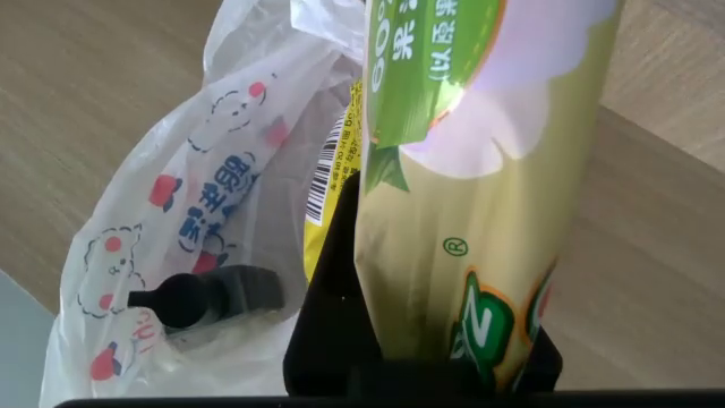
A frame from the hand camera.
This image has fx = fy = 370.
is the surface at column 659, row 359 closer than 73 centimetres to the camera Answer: yes
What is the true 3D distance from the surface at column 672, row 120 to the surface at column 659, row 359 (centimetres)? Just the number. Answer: 20.4
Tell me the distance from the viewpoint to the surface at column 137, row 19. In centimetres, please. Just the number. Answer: 40.0
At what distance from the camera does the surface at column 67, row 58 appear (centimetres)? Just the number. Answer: 39.2
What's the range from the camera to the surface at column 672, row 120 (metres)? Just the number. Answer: 0.313
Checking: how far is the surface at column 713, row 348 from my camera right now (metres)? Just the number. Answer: 0.310
